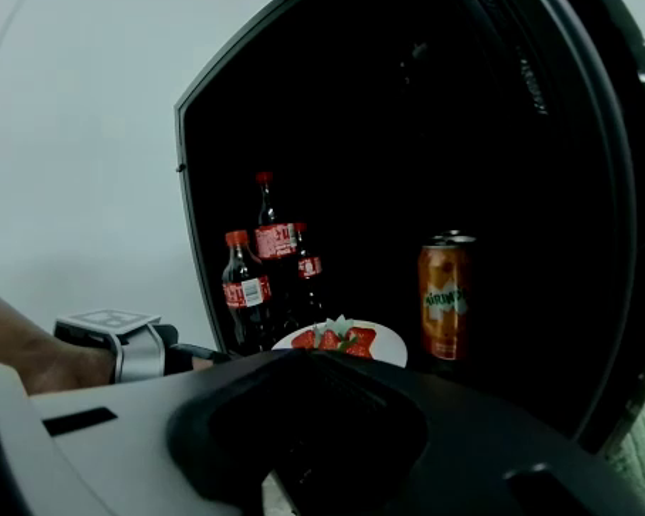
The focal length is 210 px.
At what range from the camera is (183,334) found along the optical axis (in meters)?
0.515

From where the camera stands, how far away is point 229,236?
25.2 cm

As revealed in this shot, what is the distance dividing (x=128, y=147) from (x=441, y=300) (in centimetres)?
72.7

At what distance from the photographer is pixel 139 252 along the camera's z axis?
1.433ft

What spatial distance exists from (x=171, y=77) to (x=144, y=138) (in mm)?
247

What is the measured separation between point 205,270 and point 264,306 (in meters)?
0.092

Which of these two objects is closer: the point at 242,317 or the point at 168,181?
the point at 242,317

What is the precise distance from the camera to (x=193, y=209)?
9.70 inches

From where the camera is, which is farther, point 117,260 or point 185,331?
point 185,331

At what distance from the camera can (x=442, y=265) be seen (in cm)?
17.4

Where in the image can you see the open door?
[625, 172]

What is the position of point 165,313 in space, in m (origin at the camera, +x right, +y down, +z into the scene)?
(-0.416, 0.153, 0.483)

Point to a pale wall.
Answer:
(66, 142)

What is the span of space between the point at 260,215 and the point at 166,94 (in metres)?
0.597

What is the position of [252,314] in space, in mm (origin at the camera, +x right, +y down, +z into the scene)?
(-86, 71, 252)

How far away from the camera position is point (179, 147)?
24.1 cm

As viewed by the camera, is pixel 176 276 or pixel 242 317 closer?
pixel 242 317

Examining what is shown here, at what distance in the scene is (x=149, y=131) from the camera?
43.4cm

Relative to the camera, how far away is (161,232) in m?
0.477
